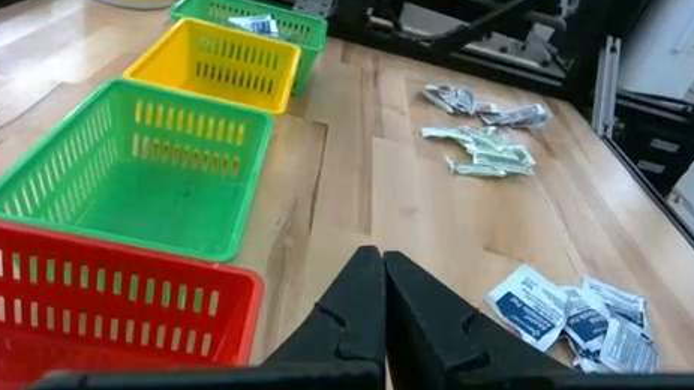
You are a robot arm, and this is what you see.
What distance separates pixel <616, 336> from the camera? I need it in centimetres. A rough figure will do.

34

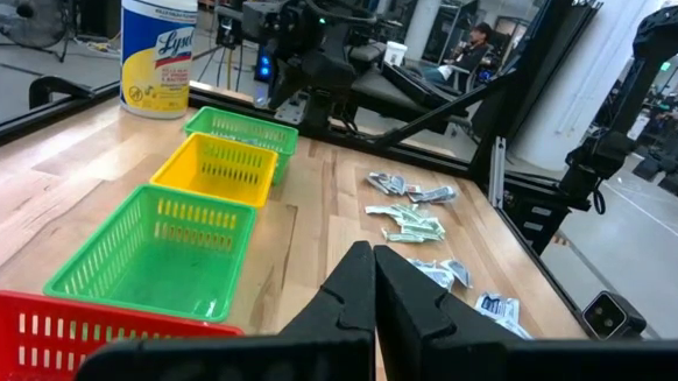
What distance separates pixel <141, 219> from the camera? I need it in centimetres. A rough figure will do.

36

